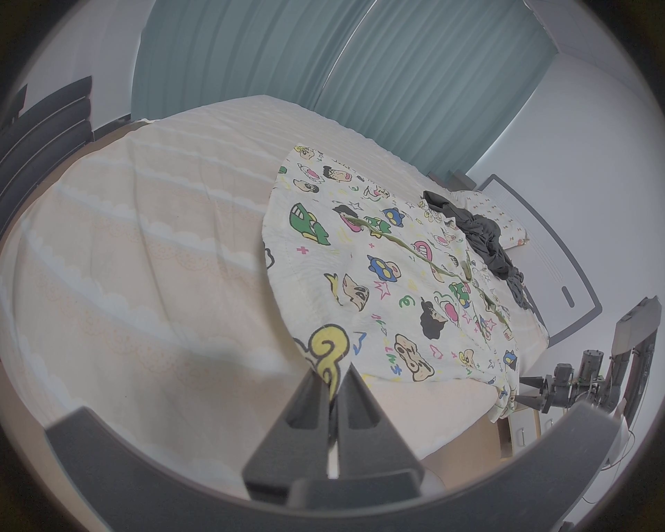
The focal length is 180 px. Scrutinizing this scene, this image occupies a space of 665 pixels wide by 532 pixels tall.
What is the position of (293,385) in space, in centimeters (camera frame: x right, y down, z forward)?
(-2.5, 7.8, 10.3)

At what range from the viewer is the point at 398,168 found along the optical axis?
0.775m

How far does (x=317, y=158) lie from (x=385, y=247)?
0.260m

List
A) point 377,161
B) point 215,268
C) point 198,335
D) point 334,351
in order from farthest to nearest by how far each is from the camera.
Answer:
point 377,161 > point 215,268 > point 198,335 > point 334,351

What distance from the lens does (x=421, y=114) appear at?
1104 mm

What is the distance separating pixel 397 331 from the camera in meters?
0.161

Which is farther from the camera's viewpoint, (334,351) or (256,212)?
(256,212)

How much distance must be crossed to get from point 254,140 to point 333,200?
0.225m

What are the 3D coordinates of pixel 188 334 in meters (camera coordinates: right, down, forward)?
(-0.090, 0.044, 0.091)

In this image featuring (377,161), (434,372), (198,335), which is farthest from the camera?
(377,161)

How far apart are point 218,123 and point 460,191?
67.33 inches

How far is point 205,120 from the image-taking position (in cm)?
29.0

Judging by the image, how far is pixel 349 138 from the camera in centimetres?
75.1

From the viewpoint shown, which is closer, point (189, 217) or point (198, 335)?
point (198, 335)

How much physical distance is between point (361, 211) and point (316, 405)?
279mm

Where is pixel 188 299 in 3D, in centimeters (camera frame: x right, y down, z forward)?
(-9.9, 2.3, 10.3)

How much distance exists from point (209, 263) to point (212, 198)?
0.090 metres

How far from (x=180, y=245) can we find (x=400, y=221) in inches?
13.52

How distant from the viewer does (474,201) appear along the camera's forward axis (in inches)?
46.24

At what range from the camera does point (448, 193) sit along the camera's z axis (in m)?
1.274

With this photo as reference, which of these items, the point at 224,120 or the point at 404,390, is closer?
the point at 404,390

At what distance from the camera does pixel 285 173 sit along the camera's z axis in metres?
0.254

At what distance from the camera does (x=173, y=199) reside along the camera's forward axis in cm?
14.2
